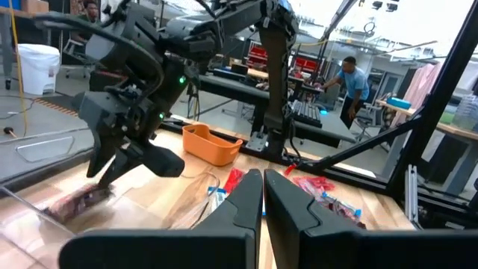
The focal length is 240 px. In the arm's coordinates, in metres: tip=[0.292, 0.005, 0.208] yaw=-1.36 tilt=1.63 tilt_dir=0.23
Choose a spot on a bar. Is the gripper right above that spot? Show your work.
Bar: at (78, 202)
Going straight down, the gripper lands: below the image
Offset right in the image ≈ -0.201 m
Offset up in the image ≈ 0.200 m
Image right, in the arm's axes = (cos(yaw), sin(yaw)) = (cos(-1.36), sin(-1.36)) = (0.209, -0.978)
Image up, in the arm's axes = (-sin(yaw), cos(yaw)) = (0.978, 0.209)
Move = offset right × image right + offset up × image up = -0.201 × (0.209, -0.978) + 0.200 × (0.978, 0.209) = (0.154, 0.238) m
Target = tip + move = (0.292, 0.005) + (0.154, 0.238) = (0.446, 0.243) m
Length of the move = √(0.154² + 0.238²) = 0.283 m
Lined up (within 0.02 m)? 0.283 ≥ 0.02, so no
